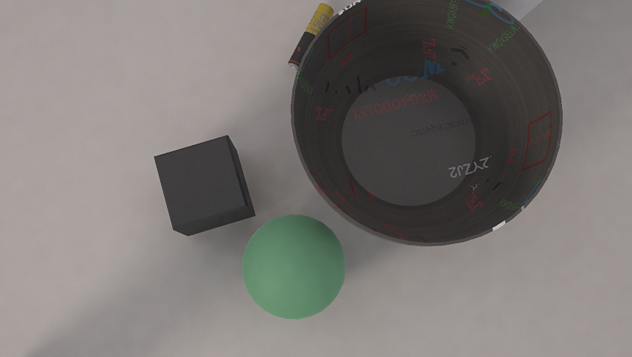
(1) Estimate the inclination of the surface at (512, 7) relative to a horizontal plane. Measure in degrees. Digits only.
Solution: 90
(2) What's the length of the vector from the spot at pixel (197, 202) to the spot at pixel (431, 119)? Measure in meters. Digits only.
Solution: 0.148
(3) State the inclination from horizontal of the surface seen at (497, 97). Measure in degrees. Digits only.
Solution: 56
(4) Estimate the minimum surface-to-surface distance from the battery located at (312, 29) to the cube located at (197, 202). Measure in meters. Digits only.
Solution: 0.061
